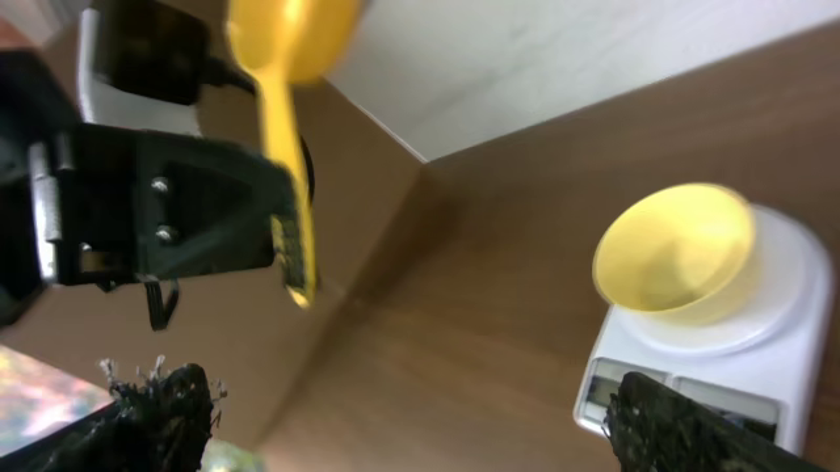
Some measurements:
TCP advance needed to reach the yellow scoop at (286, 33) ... 114 millimeters
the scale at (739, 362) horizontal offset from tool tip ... right: 227 millimeters
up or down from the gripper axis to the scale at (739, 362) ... down
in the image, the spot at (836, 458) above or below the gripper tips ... below
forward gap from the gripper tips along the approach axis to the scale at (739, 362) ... 163 millimeters
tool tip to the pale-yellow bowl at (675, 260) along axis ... 250 millimeters
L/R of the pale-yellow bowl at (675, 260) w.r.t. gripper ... right
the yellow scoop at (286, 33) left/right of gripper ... left
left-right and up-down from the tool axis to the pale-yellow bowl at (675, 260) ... right: 219 millimeters, down: 98 millimeters
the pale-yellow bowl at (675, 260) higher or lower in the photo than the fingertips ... higher
